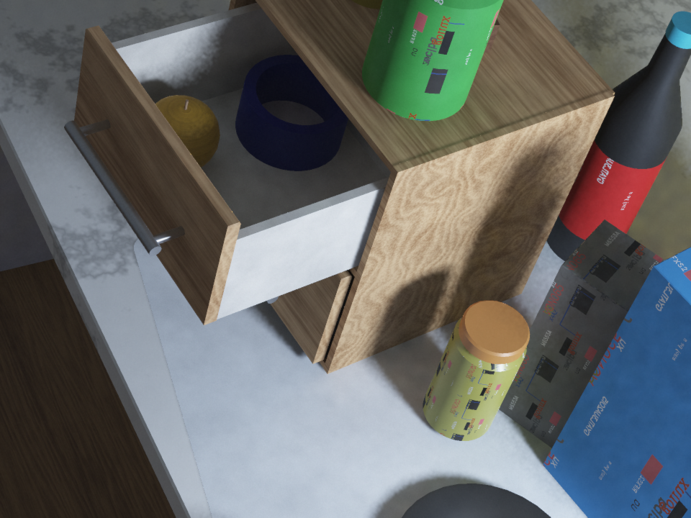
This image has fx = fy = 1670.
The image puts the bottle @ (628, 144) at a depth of 5.1 ft.
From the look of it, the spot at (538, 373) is 4.9 ft from the camera.
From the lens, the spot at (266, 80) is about 4.9 ft away.
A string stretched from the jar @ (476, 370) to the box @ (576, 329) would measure 0.3 ft.
